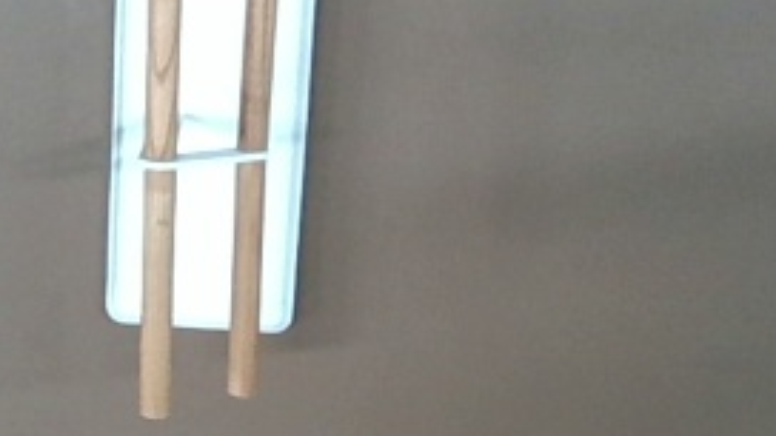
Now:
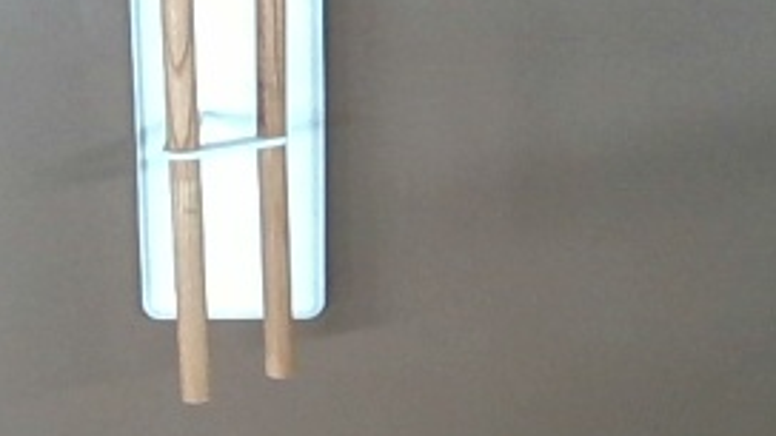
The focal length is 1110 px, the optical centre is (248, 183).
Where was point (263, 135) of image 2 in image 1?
[244, 148]
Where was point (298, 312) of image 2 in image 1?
[265, 326]
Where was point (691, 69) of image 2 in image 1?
[683, 110]
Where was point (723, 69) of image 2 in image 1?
[714, 112]
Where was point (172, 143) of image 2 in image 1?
[149, 151]
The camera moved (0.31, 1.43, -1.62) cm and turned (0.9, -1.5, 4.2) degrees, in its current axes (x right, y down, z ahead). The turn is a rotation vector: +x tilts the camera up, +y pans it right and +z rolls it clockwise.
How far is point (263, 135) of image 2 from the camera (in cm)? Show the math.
Same point in image 1: (244, 148)
Lens distortion: small
With the camera's turn undone = (244, 148) rotated by (-0.9, 1.5, -4.2) degrees = (271, 165)
Parallax in y = 165 - 135 = 30 px
Pixels from centre = 165 - 183 = -18 px
Depth = (focal length * move down - pixels from centre * move ahead) / parallax = (1110 * 1.43 - (-18) * (-1.62)) / 30 = (1587.3 - 29.16) / 30 = 1558.14 / 30 = 51.9 cm
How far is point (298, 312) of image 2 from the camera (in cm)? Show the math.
Same point in image 1: (265, 326)
Lens distortion: small
With the camera's turn undone = (265, 326) rotated by (-0.9, 1.5, -4.2) degrees = (305, 341)
Parallax in y = 341 - 312 = 29 px
Pixels from centre = 341 - 183 = 158 px
Depth = (focal length * move down - pixels from centre * move ahead) / parallax = (1110 * 1.43 - 158 * (-1.62)) / 29 = (1587.3 - (-255.96)) / 29 = 1843.26 / 29 = 63.6 cm
